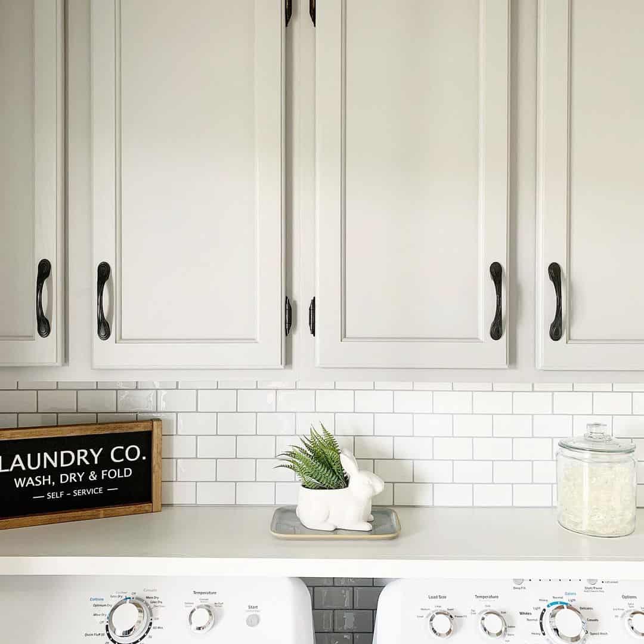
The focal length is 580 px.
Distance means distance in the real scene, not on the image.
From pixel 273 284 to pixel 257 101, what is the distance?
0.39 meters

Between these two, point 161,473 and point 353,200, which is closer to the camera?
point 353,200

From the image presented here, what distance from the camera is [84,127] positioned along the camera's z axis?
4.15 ft

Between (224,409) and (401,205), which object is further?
(224,409)

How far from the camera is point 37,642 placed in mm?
1194

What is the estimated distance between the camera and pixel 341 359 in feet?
4.12

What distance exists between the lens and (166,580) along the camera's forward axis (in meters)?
1.21

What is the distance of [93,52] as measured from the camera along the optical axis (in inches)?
49.0

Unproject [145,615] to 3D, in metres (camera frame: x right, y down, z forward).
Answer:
(-0.36, 0.60, 1.19)

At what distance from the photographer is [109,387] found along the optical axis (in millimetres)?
1555

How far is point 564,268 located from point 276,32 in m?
0.80

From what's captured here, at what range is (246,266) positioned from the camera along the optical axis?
4.15 ft

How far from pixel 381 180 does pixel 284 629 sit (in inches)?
37.7

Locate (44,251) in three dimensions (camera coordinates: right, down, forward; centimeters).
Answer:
(-59, -15, 125)

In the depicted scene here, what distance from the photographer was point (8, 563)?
1.17 metres

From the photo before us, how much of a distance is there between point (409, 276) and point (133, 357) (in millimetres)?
620

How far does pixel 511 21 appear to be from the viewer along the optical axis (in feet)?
4.14

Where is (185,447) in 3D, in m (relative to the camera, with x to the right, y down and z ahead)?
(-0.37, 0.34, 1.57)

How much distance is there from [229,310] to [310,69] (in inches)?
21.7

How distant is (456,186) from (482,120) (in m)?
0.15
